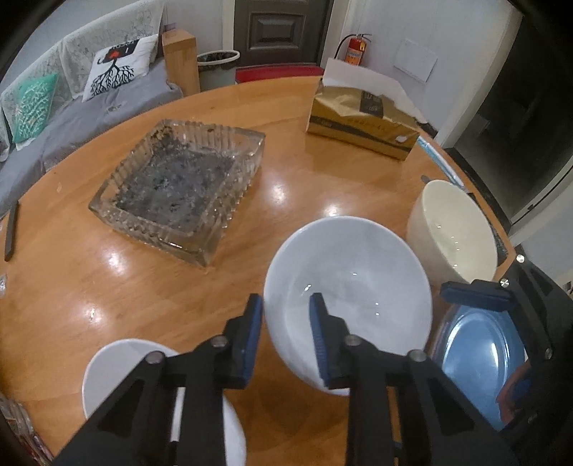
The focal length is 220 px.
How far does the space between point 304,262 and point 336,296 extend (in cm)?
3.9

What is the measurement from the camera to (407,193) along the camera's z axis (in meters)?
0.26

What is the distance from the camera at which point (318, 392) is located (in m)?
0.15

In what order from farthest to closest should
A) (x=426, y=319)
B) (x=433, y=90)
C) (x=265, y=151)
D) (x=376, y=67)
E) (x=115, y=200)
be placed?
(x=376, y=67) > (x=433, y=90) > (x=265, y=151) > (x=115, y=200) > (x=426, y=319)

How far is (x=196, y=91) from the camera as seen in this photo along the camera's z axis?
2.174ft

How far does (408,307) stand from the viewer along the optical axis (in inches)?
5.54

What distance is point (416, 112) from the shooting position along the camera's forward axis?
0.21 m

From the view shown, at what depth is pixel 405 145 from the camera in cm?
25.9

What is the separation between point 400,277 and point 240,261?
13.6cm

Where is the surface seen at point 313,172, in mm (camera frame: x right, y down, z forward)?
(33, -84, 253)

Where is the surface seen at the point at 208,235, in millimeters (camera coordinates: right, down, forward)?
(-60, -6, 162)

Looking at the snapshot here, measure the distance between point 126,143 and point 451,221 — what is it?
0.48 meters

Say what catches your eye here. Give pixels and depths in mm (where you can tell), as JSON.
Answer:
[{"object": "blue plate", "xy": [476, 358]}, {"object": "round wooden table", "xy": [107, 286], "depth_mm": 164}, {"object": "gold tissue box", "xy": [362, 118], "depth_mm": 242}, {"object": "cream bowl", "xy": [455, 233], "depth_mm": 206}, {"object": "white bowl", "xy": [354, 297], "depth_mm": 165}, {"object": "large glass ashtray", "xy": [178, 189]}]

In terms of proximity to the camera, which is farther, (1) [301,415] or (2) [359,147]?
(2) [359,147]

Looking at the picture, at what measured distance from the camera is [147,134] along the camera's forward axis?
0.20 meters

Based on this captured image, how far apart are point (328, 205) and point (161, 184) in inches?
7.51

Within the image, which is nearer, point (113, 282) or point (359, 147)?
point (113, 282)

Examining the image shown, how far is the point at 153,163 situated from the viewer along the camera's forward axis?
21.9 centimetres
